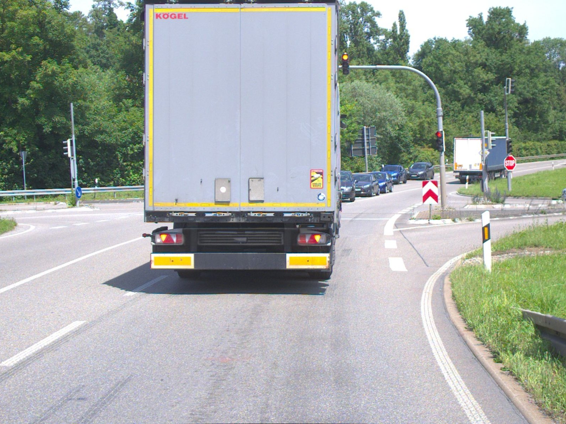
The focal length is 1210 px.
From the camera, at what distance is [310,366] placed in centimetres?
1015

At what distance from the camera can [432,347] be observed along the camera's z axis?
37.1 ft

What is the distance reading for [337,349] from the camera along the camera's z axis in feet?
37.3

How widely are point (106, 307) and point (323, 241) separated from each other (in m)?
2.93

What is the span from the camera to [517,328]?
37.4 feet

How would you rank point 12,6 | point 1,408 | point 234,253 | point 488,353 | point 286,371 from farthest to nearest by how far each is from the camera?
1. point 12,6
2. point 234,253
3. point 488,353
4. point 286,371
5. point 1,408

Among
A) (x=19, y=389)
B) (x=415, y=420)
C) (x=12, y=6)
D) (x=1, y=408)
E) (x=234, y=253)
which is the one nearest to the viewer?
(x=415, y=420)

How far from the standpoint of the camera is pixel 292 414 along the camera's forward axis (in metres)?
8.03

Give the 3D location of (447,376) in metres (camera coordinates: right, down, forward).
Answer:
(1.30, 1.30, 9.64)

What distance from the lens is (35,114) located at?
246 feet

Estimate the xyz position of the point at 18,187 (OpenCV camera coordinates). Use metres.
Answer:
(-16.42, -1.52, 75.22)

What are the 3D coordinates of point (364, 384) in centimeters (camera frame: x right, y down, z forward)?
(62, 131, 930)

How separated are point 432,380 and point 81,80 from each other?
219 feet

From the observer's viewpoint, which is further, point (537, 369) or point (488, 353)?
point (488, 353)

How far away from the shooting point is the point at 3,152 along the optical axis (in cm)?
7513

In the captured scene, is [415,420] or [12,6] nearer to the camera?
[415,420]

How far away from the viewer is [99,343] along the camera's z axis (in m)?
11.6

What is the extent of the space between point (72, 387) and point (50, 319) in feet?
14.9

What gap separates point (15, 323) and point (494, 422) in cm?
689

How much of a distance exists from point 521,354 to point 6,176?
221 ft

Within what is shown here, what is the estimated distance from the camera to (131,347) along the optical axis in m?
11.3

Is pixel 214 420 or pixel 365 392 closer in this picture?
pixel 214 420

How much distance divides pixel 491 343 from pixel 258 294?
5.90 meters
